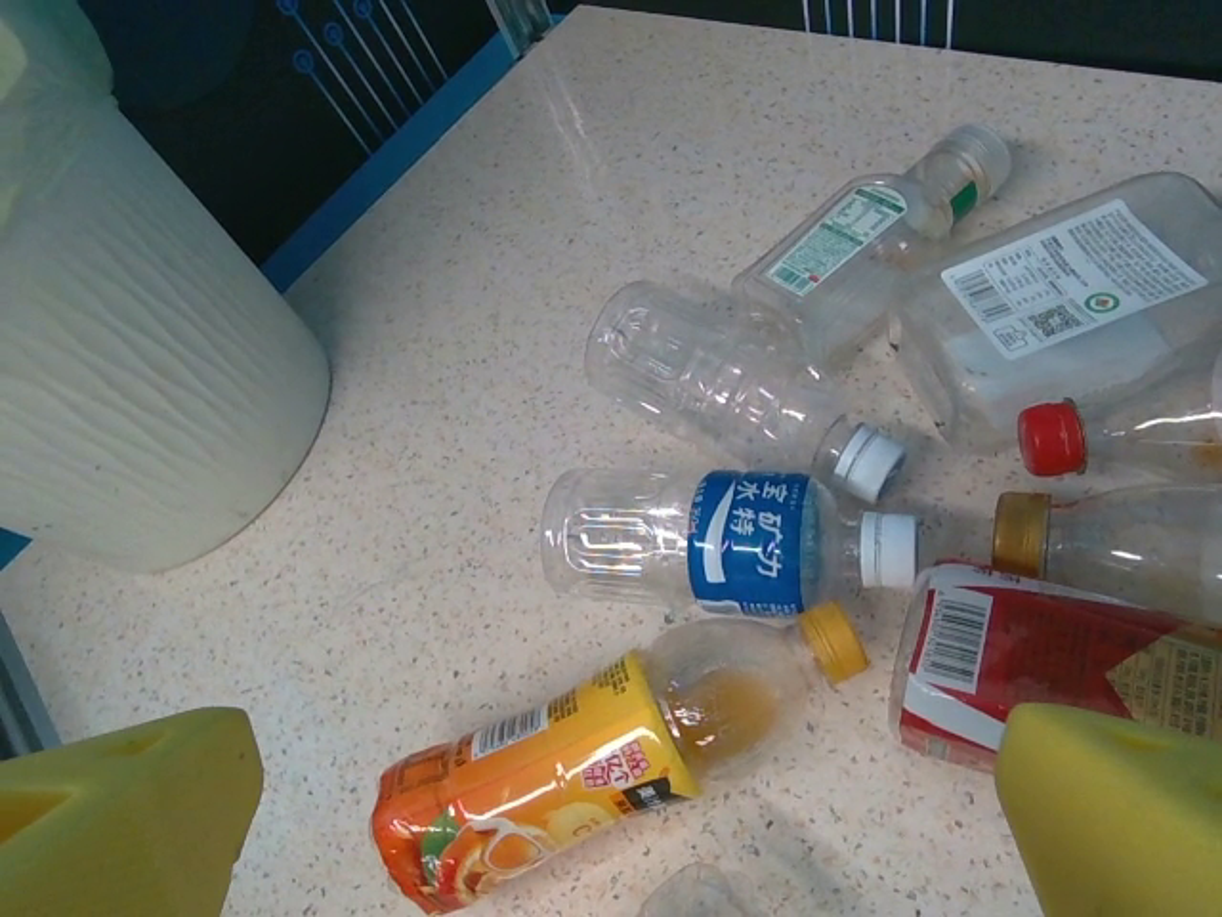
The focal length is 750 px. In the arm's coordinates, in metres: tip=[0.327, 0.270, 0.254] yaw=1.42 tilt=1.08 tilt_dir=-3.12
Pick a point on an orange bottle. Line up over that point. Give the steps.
Orange bottle: pixel (575, 767)
Spot straight below the gripper: (821, 891)
Error right in the image: about -0.079 m
Error up in the image: about 0.040 m
Image right, in the arm's axes = (cos(yaw), sin(yaw)) = (cos(1.42), sin(1.42)) = (0.150, 0.989)
Image up, in the arm's axes = (-sin(yaw), cos(yaw)) = (-0.989, 0.150)
Move = error right * image right + error up * image up = -0.079 * (0.150, 0.989) + 0.040 * (-0.989, 0.150) = (-0.051, -0.072) m
Target = tip + move = (0.327, 0.270) + (-0.051, -0.072) = (0.276, 0.198) m
Length of the move = sqrt((-0.051)^2 + (-0.072)^2) = 0.088 m
Lined up already (within 0.02 m)? 0.088 >= 0.02, so no
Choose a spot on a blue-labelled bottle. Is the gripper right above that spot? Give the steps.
Blue-labelled bottle: pixel (736, 545)
Spot straight below the gripper: (821, 891)
Error right in the image: about -0.010 m
Error up in the image: about 0.119 m
Image right, in the arm's axes = (cos(yaw), sin(yaw)) = (cos(1.42), sin(1.42)) = (0.150, 0.989)
Image up, in the arm's axes = (-sin(yaw), cos(yaw)) = (-0.989, 0.150)
Move = error right * image right + error up * image up = -0.010 * (0.150, 0.989) + 0.119 * (-0.989, 0.150) = (-0.119, 0.008) m
Target = tip + move = (0.327, 0.270) + (-0.119, 0.008) = (0.208, 0.278) m
Length of the move = sqrt((-0.119)^2 + 0.008^2) = 0.119 m
Lined up (within 0.02 m)? 0.119 >= 0.02, so no
